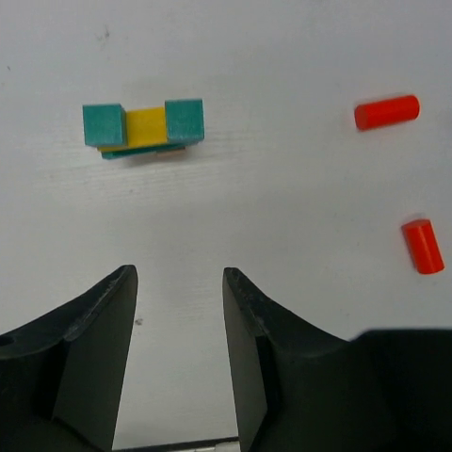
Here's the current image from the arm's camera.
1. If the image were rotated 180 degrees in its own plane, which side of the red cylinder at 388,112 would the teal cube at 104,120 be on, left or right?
right
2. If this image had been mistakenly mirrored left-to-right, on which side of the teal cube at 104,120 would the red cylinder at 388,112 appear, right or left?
left
